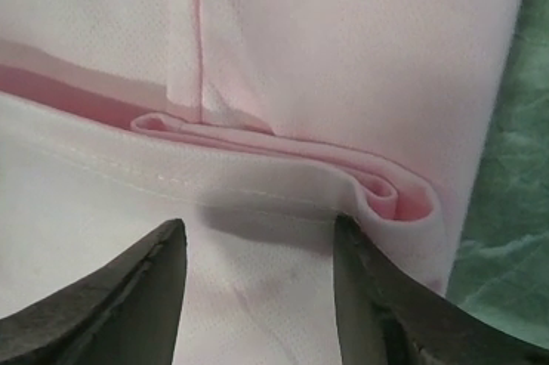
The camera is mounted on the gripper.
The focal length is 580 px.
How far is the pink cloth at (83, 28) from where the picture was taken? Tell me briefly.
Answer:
From where the picture was taken, the pink cloth at (83, 28) is about 6.2 inches away.
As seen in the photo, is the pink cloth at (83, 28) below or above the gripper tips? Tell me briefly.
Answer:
The pink cloth at (83, 28) appears above the gripper tips in the photo.
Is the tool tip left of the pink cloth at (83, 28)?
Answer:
No.
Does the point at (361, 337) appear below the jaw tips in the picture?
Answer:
Yes.
